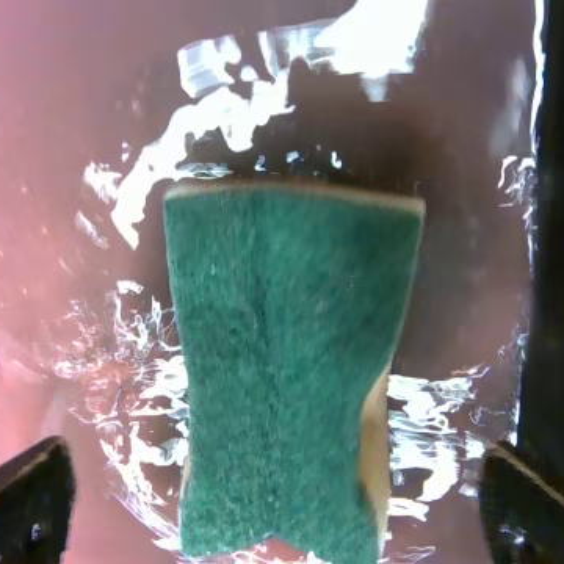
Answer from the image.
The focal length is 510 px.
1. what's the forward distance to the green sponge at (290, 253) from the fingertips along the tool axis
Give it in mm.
26 millimeters along the approach axis.
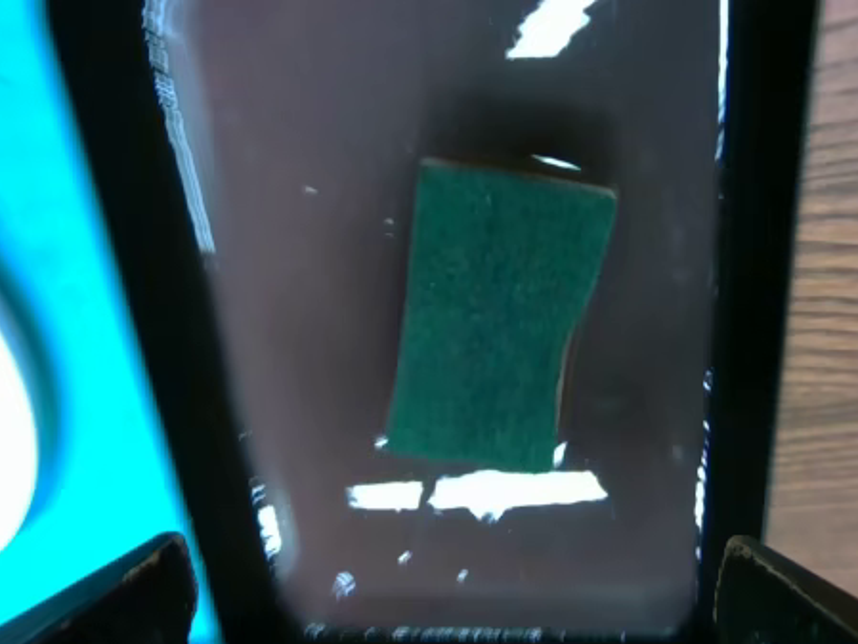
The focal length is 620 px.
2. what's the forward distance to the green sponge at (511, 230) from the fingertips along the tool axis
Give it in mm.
103 millimeters along the approach axis.
